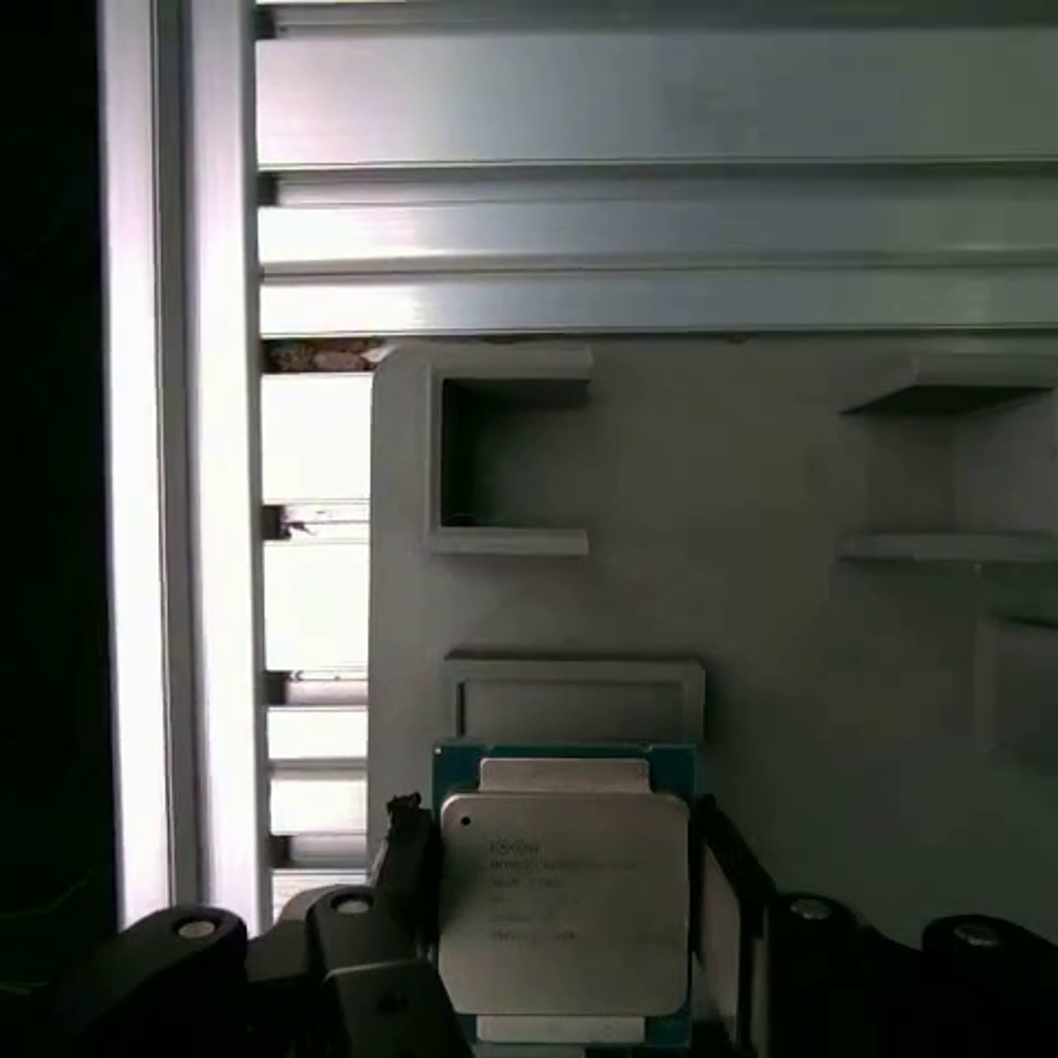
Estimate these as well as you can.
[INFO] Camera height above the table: 0.209 metres
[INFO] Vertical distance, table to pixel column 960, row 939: 0.104 metres
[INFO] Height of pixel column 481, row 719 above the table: 0.016 metres
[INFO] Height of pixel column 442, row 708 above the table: 0.015 metres
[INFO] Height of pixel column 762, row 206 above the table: 0.000 metres
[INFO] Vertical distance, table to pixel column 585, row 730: 0.017 metres
